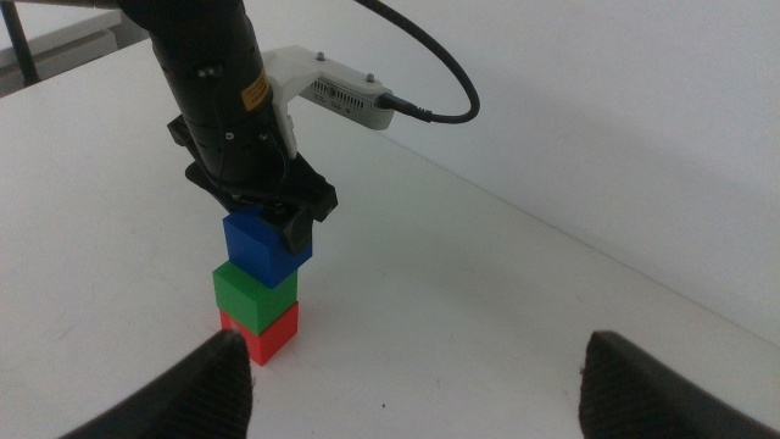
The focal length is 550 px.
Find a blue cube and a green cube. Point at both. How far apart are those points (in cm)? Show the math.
Blue cube: at (258, 254), depth ≈ 43.1 cm
Green cube: at (256, 304), depth ≈ 44.8 cm
Offset across the image ≈ 4.2 cm
Depth offset = 44.8 − 43.1 = 1.7 cm
Distance = √(offset across the image² + depth offset²) = √(4.2² + 1.7²) = 4.5 cm
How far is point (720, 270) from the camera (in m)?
0.630
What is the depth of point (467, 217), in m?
0.710
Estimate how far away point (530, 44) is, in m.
0.610
